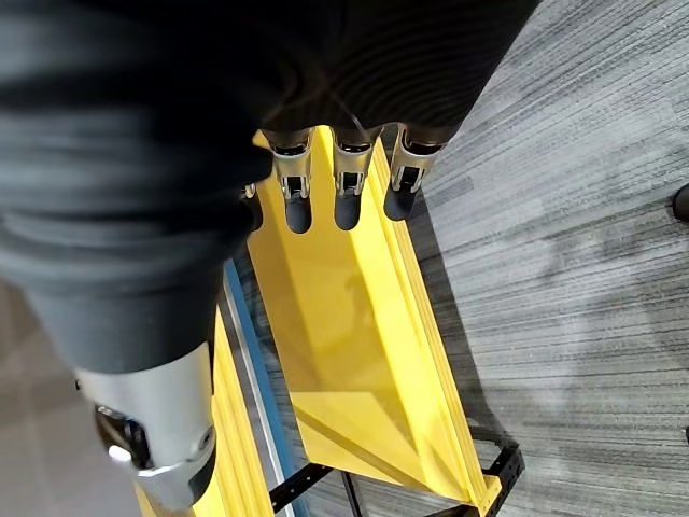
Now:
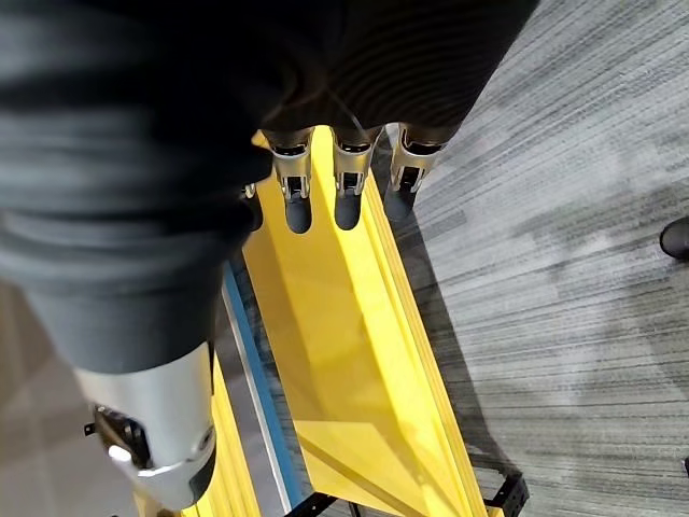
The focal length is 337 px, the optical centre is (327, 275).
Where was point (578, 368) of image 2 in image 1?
[581, 338]
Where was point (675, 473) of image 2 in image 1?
[675, 442]
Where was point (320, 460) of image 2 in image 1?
[317, 432]
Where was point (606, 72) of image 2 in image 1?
[624, 27]
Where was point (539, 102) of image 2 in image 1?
[554, 60]
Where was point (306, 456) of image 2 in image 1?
[302, 428]
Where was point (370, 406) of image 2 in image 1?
[369, 375]
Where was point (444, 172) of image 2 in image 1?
hidden
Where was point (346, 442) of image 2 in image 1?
[342, 412]
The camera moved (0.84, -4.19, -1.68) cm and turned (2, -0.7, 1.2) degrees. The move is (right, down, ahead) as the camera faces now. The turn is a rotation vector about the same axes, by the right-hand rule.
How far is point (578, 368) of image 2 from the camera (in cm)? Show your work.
Same point in image 1: (581, 338)
Lens distortion: small
Corrected for the turn = (581, 338) rotated by (-2, 0.7, -1.2) degrees = (591, 345)
Shift in y = 345 - 368 = -23 px
Pixels from centre = 345 - 275 = 70 px
Depth = (focal length * move down - pixels from centre * move ahead) / shift = (337 * (-4.19) - 70 * (-1.68)) / (-23) = (-1412.03 - (-117.6)) / (-23) = -1294.43 / (-23) = 56.3 cm
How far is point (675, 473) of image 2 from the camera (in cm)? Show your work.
Same point in image 1: (675, 442)
Lens distortion: too large to triangulate
Depth: about 49.1 cm
